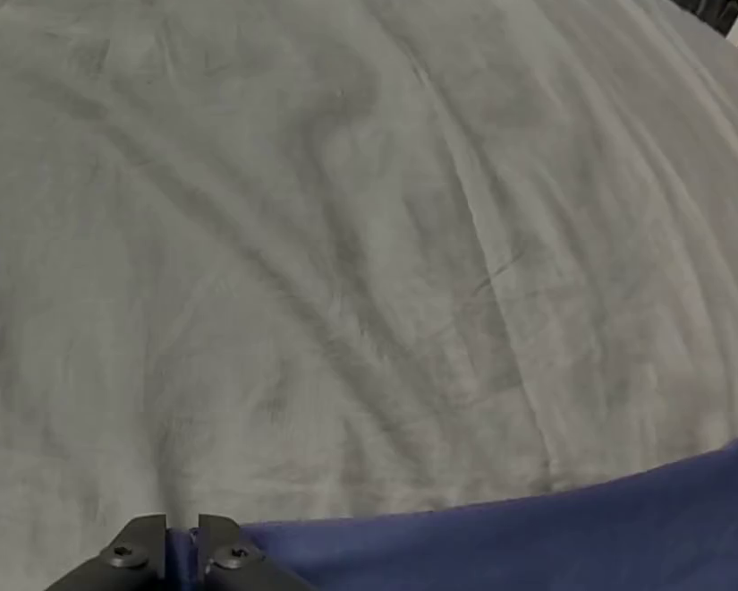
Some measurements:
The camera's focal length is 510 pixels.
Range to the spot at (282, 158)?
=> About 182 mm
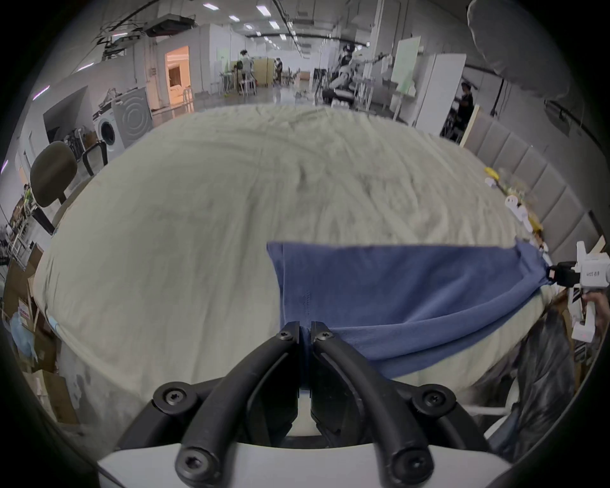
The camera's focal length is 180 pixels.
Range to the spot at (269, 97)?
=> About 3502 mm
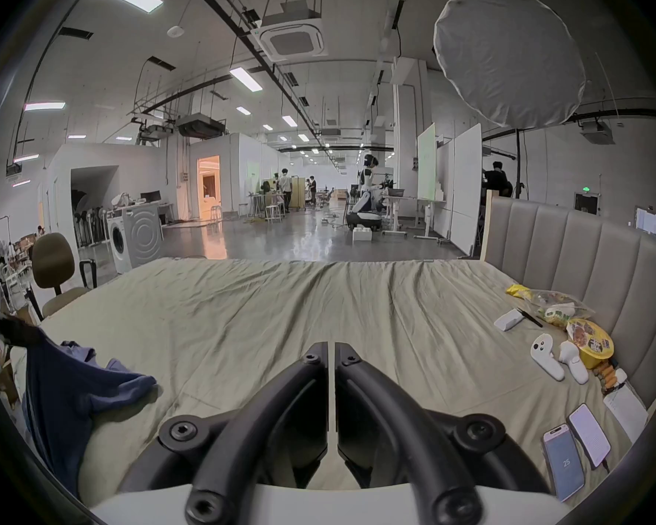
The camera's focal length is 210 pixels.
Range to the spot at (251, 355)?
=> About 412 mm
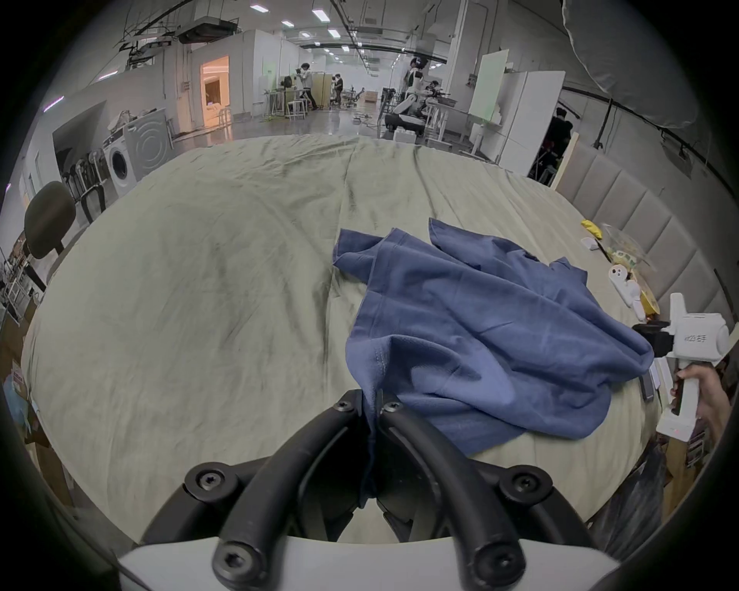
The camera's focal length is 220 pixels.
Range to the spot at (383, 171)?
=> About 470 mm
